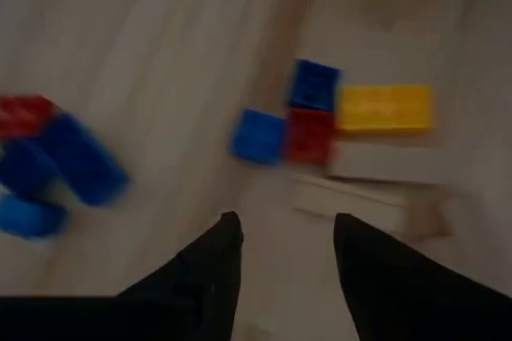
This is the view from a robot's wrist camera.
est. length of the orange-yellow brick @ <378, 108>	6.5 centimetres
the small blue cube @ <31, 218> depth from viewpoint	21.5 centimetres
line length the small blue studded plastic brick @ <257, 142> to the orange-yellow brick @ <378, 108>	8.7 centimetres
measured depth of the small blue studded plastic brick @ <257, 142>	23.1 centimetres
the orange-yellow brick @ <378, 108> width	3.3 centimetres
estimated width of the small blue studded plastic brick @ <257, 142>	3.3 centimetres
